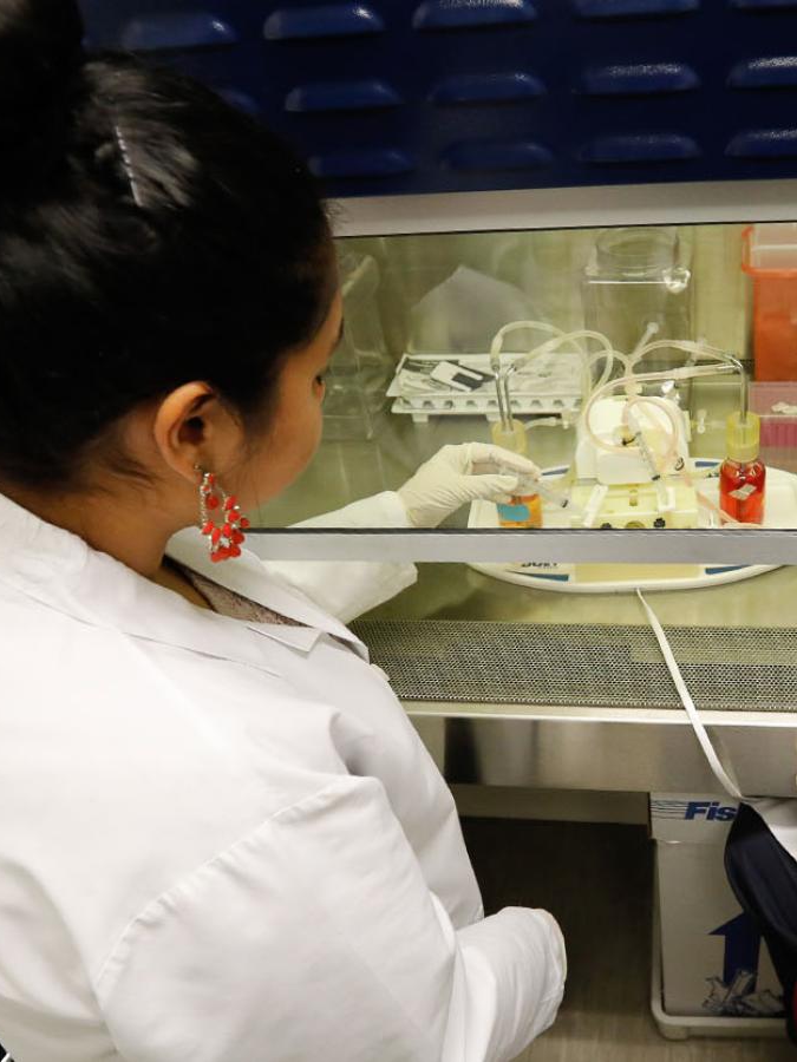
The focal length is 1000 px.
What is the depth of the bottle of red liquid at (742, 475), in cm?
125.1
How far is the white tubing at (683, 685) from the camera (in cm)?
122.5
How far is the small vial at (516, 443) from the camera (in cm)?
128.3
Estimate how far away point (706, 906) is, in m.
1.58
